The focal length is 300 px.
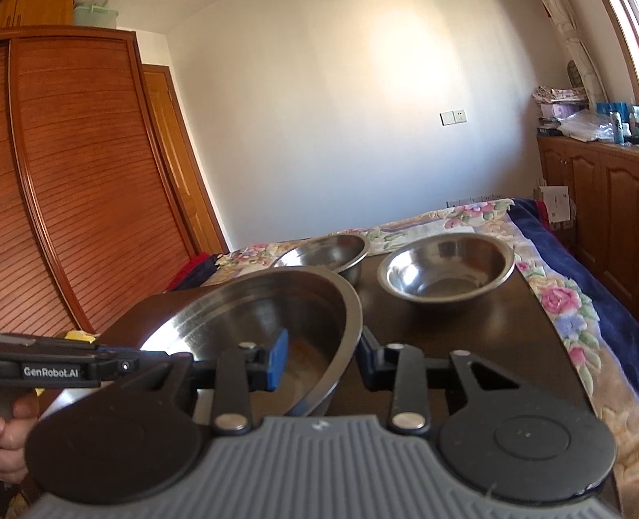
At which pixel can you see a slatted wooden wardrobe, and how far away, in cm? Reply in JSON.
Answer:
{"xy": [75, 191], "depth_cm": 82.8}

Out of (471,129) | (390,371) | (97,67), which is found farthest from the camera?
(471,129)

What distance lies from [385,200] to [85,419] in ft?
6.99

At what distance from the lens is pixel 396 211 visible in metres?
2.07

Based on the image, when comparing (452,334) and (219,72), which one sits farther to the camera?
(219,72)

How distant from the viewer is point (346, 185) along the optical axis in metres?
2.09

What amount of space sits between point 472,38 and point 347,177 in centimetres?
137.2

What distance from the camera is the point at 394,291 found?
9.99 inches

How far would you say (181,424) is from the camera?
51 millimetres

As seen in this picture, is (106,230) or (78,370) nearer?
(78,370)

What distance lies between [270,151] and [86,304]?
1676 mm

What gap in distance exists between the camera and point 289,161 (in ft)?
6.98

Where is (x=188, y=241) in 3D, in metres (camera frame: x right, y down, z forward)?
(-0.646, -0.089, 1.399)

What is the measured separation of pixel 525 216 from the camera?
979 mm

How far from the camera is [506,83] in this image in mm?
1468

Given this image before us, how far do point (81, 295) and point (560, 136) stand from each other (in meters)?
2.45

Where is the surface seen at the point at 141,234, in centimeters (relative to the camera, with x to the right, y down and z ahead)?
(-76.3, -10.9, 113.4)

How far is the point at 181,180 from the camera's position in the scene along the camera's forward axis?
6.907ft

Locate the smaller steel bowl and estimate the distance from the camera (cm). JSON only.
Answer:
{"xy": [447, 268], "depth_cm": 31.0}
